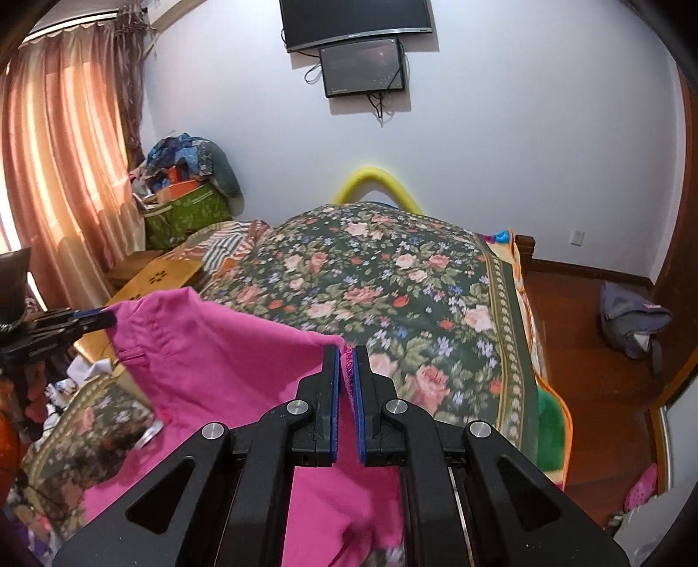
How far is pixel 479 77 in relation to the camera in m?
0.84

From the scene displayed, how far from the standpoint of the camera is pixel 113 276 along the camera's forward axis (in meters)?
1.02

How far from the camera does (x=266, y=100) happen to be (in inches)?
47.57

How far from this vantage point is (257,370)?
0.569 feet

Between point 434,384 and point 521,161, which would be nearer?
point 434,384

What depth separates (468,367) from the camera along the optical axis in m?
0.31

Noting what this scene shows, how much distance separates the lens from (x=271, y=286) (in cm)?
57.9

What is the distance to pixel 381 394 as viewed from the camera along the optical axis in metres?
0.09

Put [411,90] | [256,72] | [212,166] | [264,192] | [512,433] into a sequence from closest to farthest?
[512,433] < [411,90] < [256,72] < [212,166] < [264,192]

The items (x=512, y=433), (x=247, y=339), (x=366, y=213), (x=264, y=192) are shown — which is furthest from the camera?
(x=264, y=192)

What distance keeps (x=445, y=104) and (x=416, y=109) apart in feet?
0.48

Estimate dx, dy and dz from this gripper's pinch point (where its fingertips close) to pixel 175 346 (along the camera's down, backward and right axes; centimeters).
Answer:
(1.8, -8.7, -15.8)

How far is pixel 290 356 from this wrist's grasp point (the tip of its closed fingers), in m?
0.05

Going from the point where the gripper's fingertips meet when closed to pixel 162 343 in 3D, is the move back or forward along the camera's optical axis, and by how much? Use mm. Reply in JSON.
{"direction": "forward", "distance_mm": 89}

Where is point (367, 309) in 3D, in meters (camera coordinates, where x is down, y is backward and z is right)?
(0.032, -0.432, 0.042)

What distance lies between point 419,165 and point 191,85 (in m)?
1.59

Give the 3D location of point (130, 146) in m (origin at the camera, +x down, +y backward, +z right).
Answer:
(-1.057, -1.313, -1.561)

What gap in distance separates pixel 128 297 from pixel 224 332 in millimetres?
851

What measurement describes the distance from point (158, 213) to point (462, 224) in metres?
1.80

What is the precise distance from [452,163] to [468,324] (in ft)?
3.67

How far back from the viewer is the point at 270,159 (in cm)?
144.3

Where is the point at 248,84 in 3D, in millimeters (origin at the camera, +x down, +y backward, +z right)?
(-1189, -1159, -542)

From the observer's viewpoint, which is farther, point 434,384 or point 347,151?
point 347,151

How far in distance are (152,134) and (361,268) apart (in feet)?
7.15

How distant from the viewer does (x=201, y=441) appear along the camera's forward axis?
6.1 centimetres

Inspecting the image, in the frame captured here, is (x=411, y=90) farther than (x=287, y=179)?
No

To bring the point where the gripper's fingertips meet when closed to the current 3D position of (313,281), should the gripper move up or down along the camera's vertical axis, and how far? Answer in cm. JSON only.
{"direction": "up", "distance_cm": 5.4}
